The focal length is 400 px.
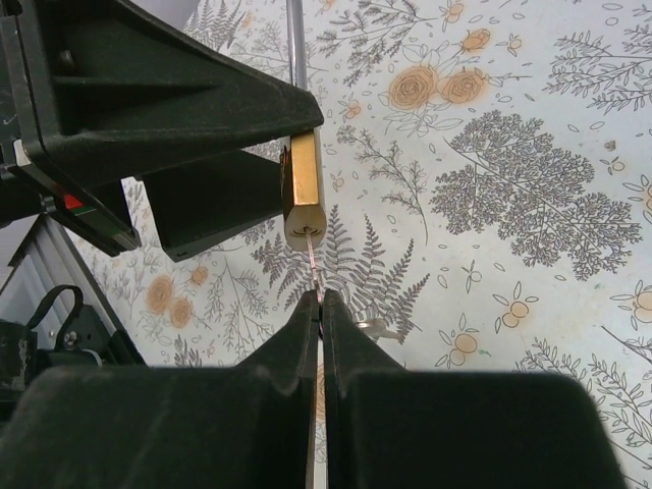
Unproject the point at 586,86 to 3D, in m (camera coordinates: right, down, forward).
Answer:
(0.162, -0.101, 0.246)

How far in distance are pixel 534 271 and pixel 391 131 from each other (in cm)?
14.9

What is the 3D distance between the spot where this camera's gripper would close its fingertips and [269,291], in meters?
0.186

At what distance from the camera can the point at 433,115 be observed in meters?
0.296

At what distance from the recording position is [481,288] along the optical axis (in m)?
0.245

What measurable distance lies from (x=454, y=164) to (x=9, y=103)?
0.243 meters

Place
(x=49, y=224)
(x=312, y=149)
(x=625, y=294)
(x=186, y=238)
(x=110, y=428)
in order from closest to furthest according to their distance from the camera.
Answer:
(x=110, y=428), (x=312, y=149), (x=186, y=238), (x=625, y=294), (x=49, y=224)

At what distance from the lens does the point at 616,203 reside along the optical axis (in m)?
0.221

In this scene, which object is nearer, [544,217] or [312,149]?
[312,149]

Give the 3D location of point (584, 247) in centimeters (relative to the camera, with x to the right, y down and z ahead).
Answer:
(14.5, -0.1, 22.3)

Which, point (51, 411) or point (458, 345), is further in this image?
point (458, 345)

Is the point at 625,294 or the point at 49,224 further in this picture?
the point at 49,224

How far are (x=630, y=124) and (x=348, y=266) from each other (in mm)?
192

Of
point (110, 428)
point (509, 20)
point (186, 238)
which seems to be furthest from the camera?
point (509, 20)

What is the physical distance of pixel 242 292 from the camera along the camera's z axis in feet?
1.124

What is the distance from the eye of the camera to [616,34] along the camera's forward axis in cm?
24.6

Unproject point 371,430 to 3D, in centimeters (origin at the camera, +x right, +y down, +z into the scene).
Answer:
(0.4, 1.4, 3.2)

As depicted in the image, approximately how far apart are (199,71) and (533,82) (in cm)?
22.9

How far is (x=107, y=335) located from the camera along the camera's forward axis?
42.5 centimetres

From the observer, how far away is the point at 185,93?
0.130m

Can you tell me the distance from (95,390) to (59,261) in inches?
23.31

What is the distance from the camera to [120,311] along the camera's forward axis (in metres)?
0.424

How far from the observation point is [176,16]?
1.824 feet

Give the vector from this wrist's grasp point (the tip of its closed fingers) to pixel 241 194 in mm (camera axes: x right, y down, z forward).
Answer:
(-40, -46, 45)

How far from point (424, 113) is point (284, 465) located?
292 millimetres

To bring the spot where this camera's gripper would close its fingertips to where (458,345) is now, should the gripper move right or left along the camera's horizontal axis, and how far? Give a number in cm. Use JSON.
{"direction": "right", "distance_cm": 8.2}

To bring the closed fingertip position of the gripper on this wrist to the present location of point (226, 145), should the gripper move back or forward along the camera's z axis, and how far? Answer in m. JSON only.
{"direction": "back", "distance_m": 0.021}
